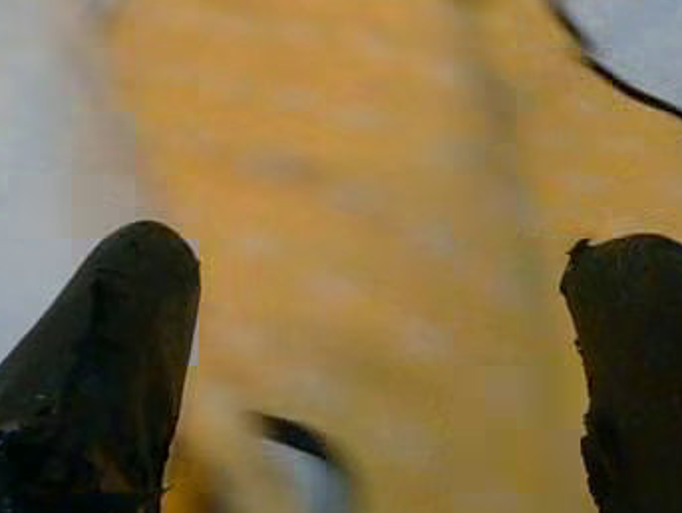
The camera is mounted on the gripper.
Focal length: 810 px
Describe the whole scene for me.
Two dark, worn gripper fingers come in from the lower left and lower right. Between and behind them is a blurry yellow-orange surface, with pale grey areas at the left and top right. A dark curved edge with a pale patch under it shows near the bottom, and another dark curved line runs along the top right.
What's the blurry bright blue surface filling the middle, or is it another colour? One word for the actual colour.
Yellow-orange.
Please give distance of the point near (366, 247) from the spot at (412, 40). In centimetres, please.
7.4cm
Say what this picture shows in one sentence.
A close-up view past two dark gripper fingers onto a blurry yellow-orange surface with pale grey areas and some dark curved edges.
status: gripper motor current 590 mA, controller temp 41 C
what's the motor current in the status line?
The gripper motor current is 590 mA.
